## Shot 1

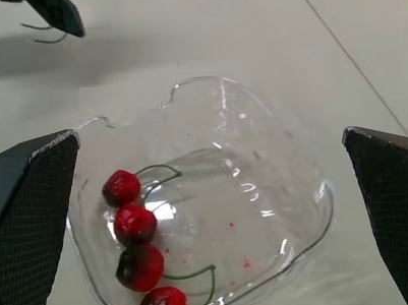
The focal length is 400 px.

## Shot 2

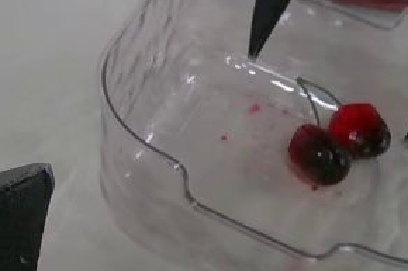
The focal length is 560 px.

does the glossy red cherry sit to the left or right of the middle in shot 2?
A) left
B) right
B) right
